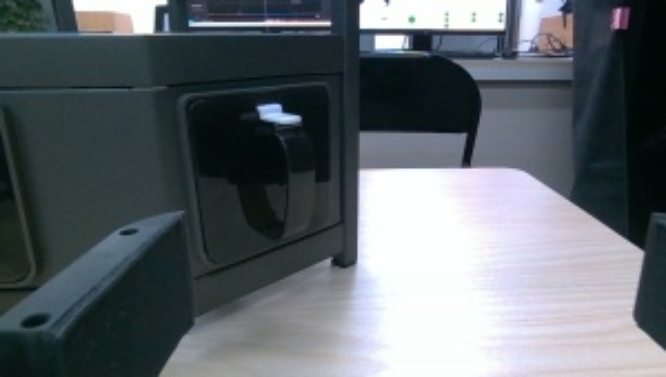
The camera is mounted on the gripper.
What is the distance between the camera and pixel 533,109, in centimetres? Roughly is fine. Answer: Close to 161 cm.
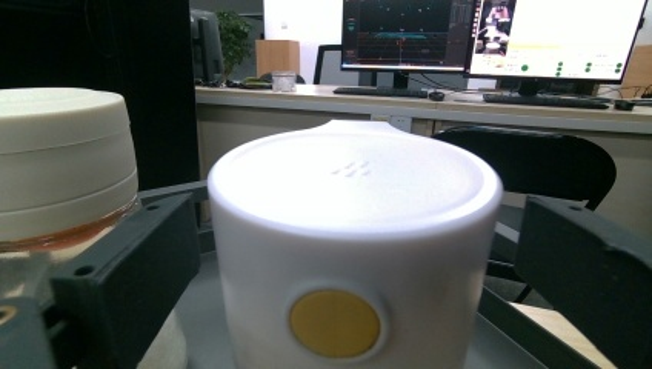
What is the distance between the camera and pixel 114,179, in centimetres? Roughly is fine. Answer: Close to 13 cm.
